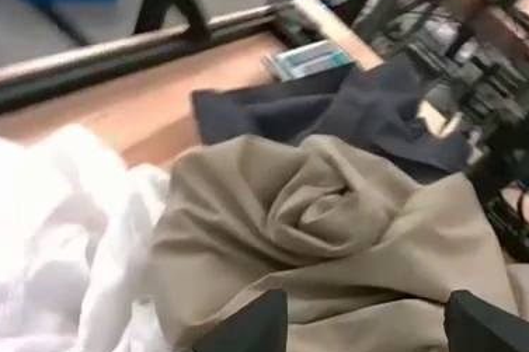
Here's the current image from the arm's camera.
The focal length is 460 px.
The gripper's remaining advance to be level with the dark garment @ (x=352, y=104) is 36.2 cm.
